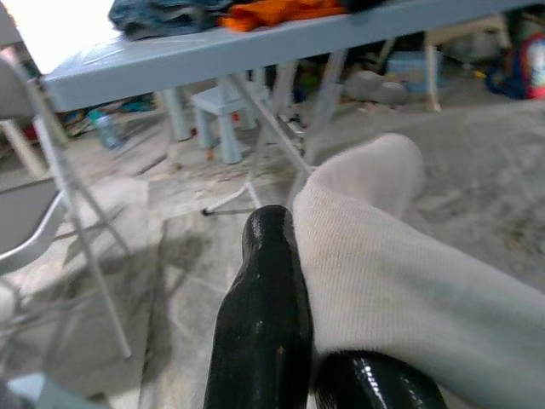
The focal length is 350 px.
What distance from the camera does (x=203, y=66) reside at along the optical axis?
0.43m

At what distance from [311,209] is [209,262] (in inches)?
42.07

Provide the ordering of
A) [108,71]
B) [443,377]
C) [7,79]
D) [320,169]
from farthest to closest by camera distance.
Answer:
[7,79] → [108,71] → [320,169] → [443,377]

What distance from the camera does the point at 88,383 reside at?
846 mm

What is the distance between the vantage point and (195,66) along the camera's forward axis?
16.93 inches

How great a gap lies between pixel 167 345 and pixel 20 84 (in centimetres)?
71.8

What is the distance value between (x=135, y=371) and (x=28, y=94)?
0.71 m

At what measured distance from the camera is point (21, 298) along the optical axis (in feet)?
3.58

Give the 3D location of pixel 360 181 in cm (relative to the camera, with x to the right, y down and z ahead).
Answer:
(2.2, -0.5, 9.3)

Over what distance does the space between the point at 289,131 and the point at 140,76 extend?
2.089ft

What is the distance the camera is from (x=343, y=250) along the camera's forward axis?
6.2 cm

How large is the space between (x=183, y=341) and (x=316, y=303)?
3.101 ft

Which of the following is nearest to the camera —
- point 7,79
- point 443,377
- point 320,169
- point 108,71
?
point 443,377

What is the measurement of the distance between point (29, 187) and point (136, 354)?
1.691 ft

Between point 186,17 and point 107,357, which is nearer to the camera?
point 186,17

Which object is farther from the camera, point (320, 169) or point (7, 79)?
point (7, 79)

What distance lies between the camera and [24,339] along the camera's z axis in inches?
37.92

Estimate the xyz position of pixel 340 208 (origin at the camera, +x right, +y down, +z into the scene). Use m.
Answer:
(0.012, 0.001, 0.069)

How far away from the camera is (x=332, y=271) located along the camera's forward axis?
0.201ft

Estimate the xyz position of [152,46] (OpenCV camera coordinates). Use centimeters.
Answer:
(-16.5, -20.4, 45.5)

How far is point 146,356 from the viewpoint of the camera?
34.72 inches

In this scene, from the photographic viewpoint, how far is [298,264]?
0.220 feet

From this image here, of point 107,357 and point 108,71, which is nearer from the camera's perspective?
point 108,71
